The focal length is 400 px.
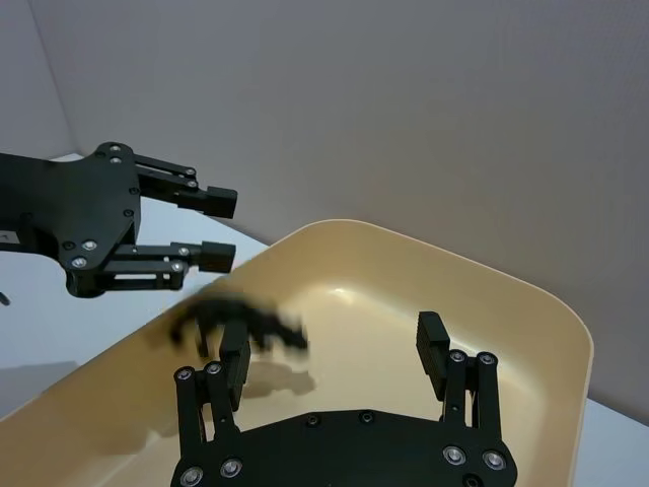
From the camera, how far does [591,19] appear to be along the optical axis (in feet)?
0.686

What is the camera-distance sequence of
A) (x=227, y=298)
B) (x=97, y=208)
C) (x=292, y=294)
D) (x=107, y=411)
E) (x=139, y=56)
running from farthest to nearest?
1. (x=139, y=56)
2. (x=292, y=294)
3. (x=227, y=298)
4. (x=107, y=411)
5. (x=97, y=208)

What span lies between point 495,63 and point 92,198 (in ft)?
0.806

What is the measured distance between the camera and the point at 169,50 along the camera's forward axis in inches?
17.12

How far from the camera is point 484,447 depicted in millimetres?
109

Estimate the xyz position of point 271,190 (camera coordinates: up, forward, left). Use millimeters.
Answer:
(60, 447, 58)

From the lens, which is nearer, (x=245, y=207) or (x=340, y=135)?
(x=340, y=135)

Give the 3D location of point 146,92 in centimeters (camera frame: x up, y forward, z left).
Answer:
(19.2, 50.3, 22.4)

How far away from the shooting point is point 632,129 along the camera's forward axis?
8.69 inches

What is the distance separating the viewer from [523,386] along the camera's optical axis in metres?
0.312

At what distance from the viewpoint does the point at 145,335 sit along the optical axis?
26.9 centimetres

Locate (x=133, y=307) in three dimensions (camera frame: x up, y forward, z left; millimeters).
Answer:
(-65, 405, 194)

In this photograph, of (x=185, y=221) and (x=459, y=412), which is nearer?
(x=459, y=412)

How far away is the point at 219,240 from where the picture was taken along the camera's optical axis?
497mm

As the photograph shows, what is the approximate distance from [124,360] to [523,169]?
0.295 m

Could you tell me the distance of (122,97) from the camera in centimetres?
54.4

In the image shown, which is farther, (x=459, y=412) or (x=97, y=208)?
(x=97, y=208)

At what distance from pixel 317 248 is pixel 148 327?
0.171 metres

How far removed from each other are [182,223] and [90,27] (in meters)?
0.275

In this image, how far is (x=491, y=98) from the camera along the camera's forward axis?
0.259m

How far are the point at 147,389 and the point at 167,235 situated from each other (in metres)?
0.261

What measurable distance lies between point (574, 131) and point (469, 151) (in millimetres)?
67

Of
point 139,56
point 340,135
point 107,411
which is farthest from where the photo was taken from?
point 139,56
